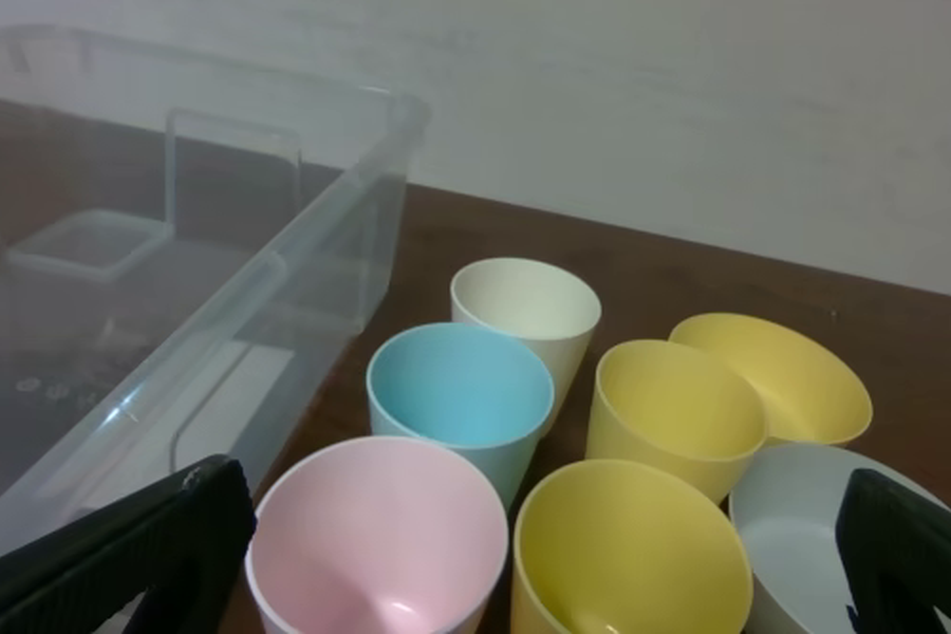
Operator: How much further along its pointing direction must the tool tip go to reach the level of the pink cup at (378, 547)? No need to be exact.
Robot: Along the gripper's pointing direction, the pink cup at (378, 547) lies ahead of the fingertips by 10cm.
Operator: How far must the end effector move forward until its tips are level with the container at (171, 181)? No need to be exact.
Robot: Along the tool axis, the container at (171, 181) sits beyond the tool tip by 36cm.
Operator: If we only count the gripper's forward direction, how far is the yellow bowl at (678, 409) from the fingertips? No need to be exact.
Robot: Along where the gripper points, the separation between its tips and the yellow bowl at (678, 409) is 19cm.
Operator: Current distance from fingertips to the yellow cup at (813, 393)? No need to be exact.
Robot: The yellow cup at (813, 393) is located 35cm from the end effector's fingertips.
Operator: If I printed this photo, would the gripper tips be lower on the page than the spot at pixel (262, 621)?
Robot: No.
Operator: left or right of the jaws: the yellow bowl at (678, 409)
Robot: To line up with the yellow bowl at (678, 409), the gripper must shift right.
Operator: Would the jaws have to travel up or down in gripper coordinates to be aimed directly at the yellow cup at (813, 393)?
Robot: In the gripper's own frame, the vertical direction toward the yellow cup at (813, 393) is down.
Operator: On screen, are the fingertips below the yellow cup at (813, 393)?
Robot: Yes.
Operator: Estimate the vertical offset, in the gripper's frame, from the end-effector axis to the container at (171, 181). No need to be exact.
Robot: In the tool frame, the vertical correction needed to align with the container at (171, 181) is 4cm down.
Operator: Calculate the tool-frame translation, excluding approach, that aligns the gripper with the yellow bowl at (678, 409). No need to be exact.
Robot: The alignment correction needed for the yellow bowl at (678, 409) in gripper coordinates is 7cm to the right and 11cm down.
